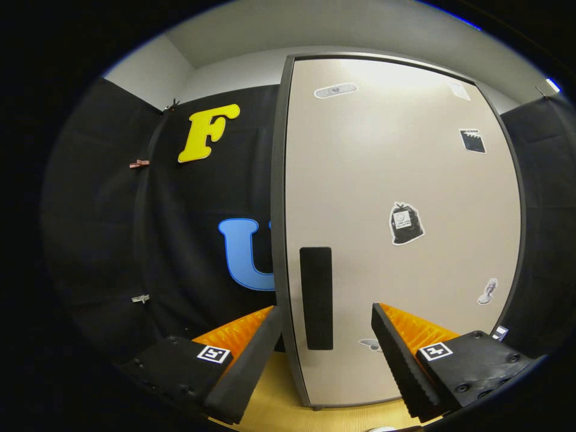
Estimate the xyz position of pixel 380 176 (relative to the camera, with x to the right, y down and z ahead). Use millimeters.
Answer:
(98, -51, 192)

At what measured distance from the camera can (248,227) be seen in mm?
678

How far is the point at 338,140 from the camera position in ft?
0.67

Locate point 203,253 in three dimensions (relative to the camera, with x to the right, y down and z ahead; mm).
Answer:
(-334, 158, 701)

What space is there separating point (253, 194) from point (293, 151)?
0.49 metres

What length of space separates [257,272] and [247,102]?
0.83 meters

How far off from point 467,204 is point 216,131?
0.89m

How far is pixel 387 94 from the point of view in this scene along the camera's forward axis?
193 mm

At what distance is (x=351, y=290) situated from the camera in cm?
19.0

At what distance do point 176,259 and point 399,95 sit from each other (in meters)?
0.90

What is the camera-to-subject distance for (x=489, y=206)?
151mm

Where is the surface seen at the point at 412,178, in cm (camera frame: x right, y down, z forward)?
(13.5, -5.0, 18.2)

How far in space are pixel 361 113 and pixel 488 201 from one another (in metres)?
0.21

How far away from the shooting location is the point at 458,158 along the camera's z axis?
166 millimetres

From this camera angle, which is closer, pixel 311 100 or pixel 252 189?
pixel 311 100

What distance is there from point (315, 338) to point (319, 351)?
31 mm

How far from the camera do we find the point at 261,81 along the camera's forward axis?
2.520ft

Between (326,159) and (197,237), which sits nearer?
(326,159)

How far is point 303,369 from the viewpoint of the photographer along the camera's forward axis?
19.5 cm

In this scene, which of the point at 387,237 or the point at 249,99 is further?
the point at 249,99

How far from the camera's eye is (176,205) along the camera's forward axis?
2.407ft
